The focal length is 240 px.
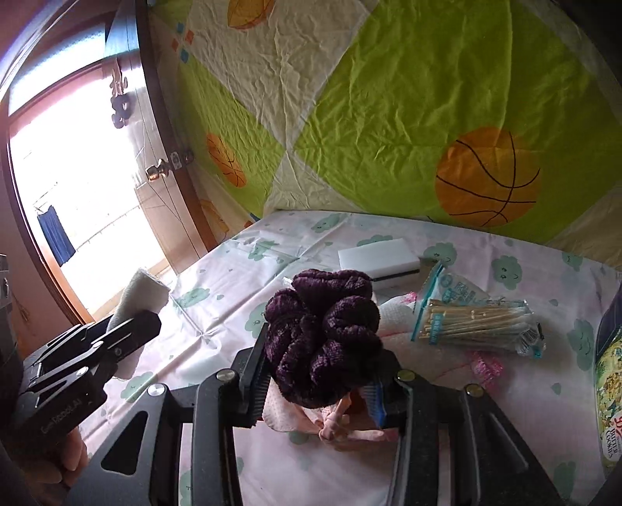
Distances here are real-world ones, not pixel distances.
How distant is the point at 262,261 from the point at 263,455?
0.912ft

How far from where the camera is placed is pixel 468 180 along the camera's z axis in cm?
23.5

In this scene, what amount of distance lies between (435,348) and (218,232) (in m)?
0.77

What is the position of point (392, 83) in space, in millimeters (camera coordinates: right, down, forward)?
(94, -220, 210)

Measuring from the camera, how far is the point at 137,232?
177.0cm

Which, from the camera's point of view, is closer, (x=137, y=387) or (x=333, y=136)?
(x=137, y=387)

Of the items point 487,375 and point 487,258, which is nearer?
point 487,375

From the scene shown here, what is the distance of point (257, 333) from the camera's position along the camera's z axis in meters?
0.24

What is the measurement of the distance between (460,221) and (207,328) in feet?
1.21

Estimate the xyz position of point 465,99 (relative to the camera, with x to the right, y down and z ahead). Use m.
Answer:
(0.165, -0.183, 0.172)

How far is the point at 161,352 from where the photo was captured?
240mm

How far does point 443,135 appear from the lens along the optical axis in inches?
8.57

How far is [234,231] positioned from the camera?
0.74 meters

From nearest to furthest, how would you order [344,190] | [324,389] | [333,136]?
[324,389] < [333,136] < [344,190]

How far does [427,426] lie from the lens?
51 millimetres

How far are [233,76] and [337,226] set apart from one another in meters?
0.36

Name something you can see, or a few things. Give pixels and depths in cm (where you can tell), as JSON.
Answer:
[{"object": "dark purple knitted scrunchie", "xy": [325, 337], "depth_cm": 8.8}, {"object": "cookie tin", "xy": [608, 397]}, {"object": "white sponge block", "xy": [379, 255], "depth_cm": 26.0}]

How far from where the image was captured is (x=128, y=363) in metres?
0.11
